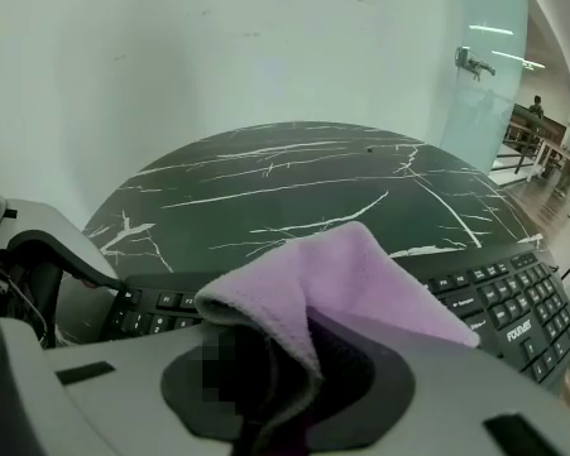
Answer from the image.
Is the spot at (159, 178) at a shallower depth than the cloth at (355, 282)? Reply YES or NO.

NO

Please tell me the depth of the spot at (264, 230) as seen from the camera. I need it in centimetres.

roughly 21.0 centimetres

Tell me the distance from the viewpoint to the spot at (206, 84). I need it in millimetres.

roughly 442 millimetres

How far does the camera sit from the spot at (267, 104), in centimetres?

roughly 52.6 centimetres

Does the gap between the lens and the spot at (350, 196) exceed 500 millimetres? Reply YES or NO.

NO

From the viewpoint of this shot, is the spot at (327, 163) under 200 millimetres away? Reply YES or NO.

NO

